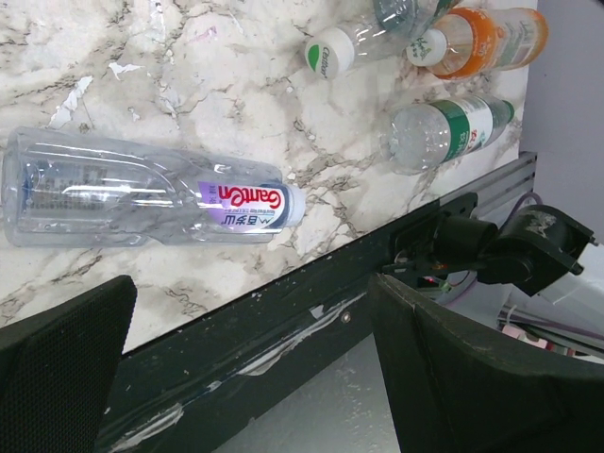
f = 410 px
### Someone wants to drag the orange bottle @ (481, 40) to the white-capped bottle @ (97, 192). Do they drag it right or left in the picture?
left

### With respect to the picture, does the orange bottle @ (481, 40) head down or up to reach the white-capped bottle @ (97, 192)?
down

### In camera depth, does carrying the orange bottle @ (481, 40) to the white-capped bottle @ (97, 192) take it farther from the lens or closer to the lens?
closer

